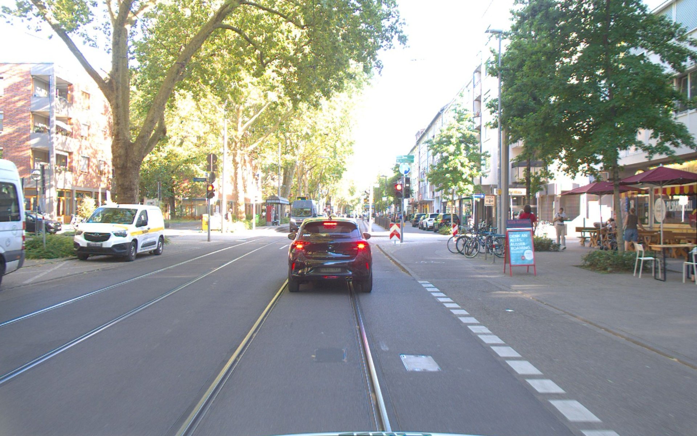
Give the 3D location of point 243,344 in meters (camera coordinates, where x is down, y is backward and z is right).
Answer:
(1.49, -7.03, -1.33)

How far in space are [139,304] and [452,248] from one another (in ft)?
57.8

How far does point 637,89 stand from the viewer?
16.8 meters

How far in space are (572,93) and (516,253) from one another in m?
4.77

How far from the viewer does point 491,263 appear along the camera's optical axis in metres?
17.7

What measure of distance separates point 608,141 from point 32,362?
53.2 feet

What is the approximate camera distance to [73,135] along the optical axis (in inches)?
2147

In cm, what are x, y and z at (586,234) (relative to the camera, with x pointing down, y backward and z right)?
(108, -3239, 1286)

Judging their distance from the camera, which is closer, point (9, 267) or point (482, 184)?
point (9, 267)

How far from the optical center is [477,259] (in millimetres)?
19079

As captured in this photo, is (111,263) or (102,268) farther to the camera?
(111,263)

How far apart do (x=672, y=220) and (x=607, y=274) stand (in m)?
14.1

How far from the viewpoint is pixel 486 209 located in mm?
51857

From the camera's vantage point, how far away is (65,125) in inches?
2061

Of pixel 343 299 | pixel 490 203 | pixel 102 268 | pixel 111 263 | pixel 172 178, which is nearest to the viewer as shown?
pixel 343 299

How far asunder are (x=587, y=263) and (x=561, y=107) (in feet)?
14.7

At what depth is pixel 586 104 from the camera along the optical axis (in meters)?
15.9

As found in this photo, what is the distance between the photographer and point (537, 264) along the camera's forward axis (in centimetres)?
1717

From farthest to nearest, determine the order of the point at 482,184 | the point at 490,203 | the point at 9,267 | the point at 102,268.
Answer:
the point at 482,184 → the point at 490,203 → the point at 102,268 → the point at 9,267

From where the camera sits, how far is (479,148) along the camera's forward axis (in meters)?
54.4

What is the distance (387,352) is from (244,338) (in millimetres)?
1891

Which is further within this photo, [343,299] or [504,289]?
[504,289]

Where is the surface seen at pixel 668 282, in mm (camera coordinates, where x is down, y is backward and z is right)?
(1426, -12859, 6893)
